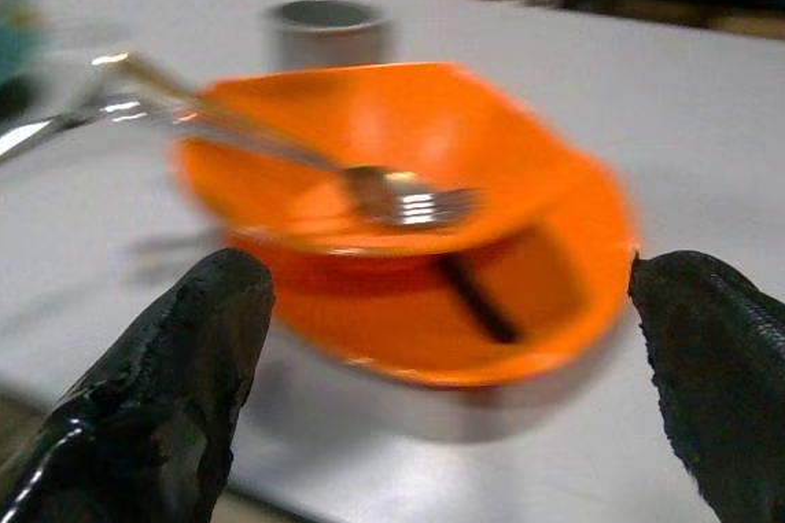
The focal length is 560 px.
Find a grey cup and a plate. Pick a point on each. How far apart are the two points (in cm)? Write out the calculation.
Grey cup: pixel (325, 33), depth: about 33.6 cm
Plate: pixel (526, 320), depth: about 24.4 cm
Offset across the image: about 19.0 cm
Depth offset = 33.6 - 24.4 = 9.2 cm
Total distance = sqrt(offset across the image^2 + depth offset^2) = sqrt(19.0^2 + 9.2^2) = 21.1 cm
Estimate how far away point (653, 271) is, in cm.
8.7
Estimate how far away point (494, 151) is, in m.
0.30
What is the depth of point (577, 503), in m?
0.19
